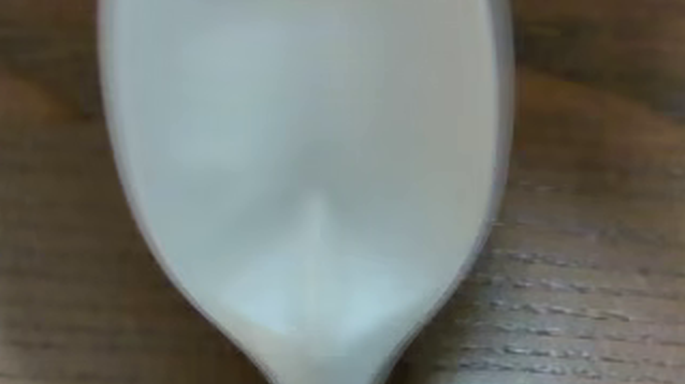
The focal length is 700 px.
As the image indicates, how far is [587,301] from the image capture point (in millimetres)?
87

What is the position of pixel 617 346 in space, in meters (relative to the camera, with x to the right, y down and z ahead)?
(0.035, 0.020, 0.089)

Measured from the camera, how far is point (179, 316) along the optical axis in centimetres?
8.6

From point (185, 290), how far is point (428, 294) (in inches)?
1.09

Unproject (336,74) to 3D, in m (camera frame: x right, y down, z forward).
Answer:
(-0.001, -0.012, 0.073)

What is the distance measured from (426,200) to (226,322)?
2.7 centimetres

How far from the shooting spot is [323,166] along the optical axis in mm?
75

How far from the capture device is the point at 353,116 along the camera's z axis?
2.91 inches

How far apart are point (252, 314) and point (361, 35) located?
3.3 cm

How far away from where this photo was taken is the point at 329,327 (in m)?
0.08

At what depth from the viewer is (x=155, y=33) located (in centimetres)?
7.2

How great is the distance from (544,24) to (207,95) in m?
0.04

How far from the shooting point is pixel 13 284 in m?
0.08

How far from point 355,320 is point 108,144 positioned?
35 millimetres

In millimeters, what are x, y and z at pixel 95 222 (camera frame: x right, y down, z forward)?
(-29, 4, 82)

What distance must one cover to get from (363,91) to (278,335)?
0.097 ft

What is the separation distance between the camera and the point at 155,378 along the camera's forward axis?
0.09m

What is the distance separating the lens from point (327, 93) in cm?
7.3
